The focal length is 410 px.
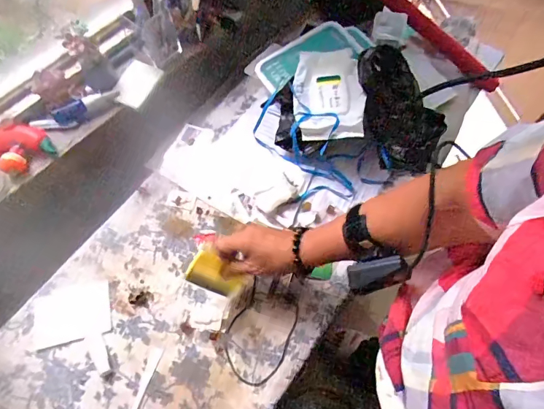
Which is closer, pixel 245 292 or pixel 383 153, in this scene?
pixel 245 292

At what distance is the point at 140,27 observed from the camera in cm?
69.9

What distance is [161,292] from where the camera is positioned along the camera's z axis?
64.4cm

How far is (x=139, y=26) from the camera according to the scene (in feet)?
2.290

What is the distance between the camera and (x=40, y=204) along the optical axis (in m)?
0.707

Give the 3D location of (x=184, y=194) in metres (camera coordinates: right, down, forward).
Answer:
(-0.150, -0.017, 0.715)

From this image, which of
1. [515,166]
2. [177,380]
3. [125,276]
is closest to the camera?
[515,166]

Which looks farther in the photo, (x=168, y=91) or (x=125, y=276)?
(x=168, y=91)

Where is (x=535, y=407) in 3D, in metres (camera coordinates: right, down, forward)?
(0.141, 0.109, 0.209)

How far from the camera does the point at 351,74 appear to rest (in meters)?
0.708

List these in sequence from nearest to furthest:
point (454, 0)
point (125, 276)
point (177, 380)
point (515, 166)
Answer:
point (515, 166)
point (177, 380)
point (125, 276)
point (454, 0)

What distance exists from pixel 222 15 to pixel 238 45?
0.064m

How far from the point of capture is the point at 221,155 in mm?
760

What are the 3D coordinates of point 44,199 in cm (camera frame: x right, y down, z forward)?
(-38.1, -0.8, 70.9)

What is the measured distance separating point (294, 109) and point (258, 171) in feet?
0.406

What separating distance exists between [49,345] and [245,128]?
18.57 inches

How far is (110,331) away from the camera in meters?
0.621

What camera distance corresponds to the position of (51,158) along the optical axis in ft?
2.301

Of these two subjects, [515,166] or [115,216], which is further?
[115,216]

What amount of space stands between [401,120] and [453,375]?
19.92 inches

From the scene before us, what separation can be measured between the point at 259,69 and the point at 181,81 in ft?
0.501

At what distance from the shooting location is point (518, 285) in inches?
9.55

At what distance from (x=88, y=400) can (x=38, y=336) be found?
125mm
